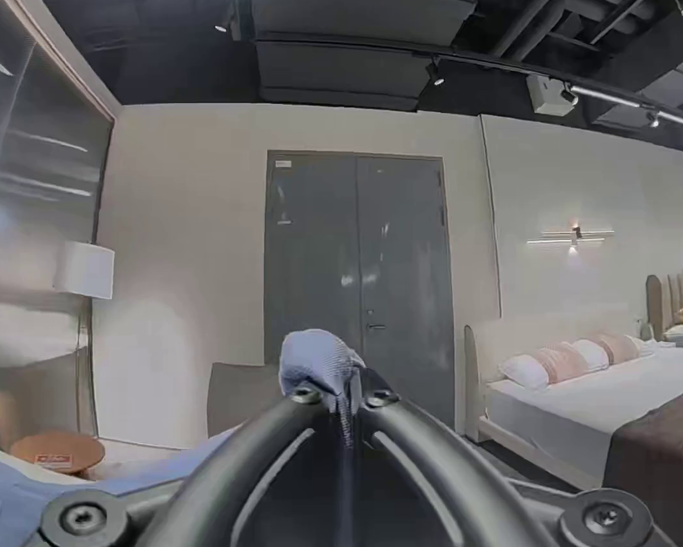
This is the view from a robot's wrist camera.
**Find the distance between the spot at pixel column 312, row 313 and the camera.**
2.71 m

**If I'm looking through this camera, how far away is the spot at pixel column 545, row 61?**
3.04 m

**whats closer to the camera the spot at pixel column 103, row 173 or the spot at pixel column 621, row 248**
the spot at pixel column 103, row 173

**depth of the spot at pixel column 317, row 197**
2.78 m

**how far away is the spot at pixel column 103, row 173 from the spot at pixel column 545, row 61**
4.44 m

**What distance is the spot at pixel column 481, row 297 from the camera at?**
2.88 m

**What's the distance between the spot at pixel column 312, row 313 and the spot at pixel column 317, row 197?**
0.88 m

**distance from camera to the spot at pixel column 488, row 24?**
2.81 m

